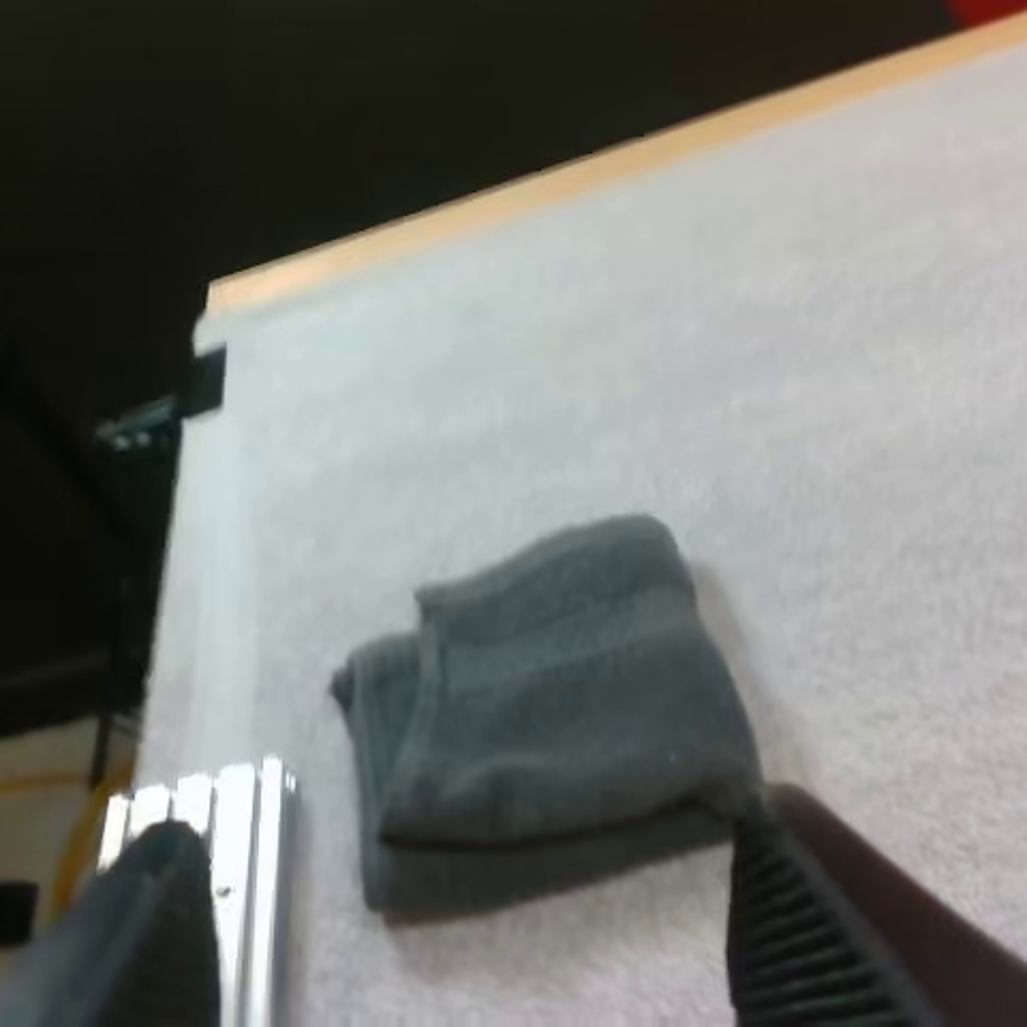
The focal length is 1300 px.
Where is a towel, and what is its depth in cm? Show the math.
Pixel: (553, 739)
Edges: (358, 776), (721, 660)
Apparent size = √((721 - 358)² + (776 - 660)²) = 381 px
Actual size ≈ 15.1 cm
Distance from the camera = focal length × actual size / apparent size = 1300 × 15.1 / 381 = 51.5 cm
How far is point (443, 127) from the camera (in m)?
1.10
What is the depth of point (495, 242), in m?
0.83
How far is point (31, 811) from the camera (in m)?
1.66
